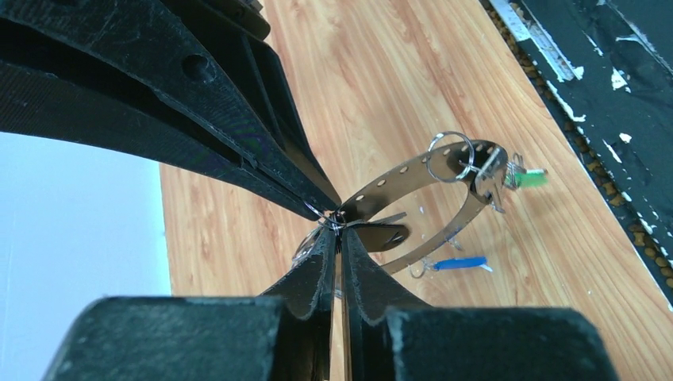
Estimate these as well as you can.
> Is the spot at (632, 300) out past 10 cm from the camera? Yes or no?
yes
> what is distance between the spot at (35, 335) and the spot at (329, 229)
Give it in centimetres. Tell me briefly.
65.2 cm or so.
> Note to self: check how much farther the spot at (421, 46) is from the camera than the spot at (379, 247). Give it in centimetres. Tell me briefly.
Close to 19.2 cm.
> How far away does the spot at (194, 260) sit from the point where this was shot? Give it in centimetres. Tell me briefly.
It's roughly 63.7 cm from the lens.
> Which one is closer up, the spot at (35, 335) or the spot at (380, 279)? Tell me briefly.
the spot at (380, 279)
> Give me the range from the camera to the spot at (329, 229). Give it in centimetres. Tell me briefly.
I'd say 13.9 cm.
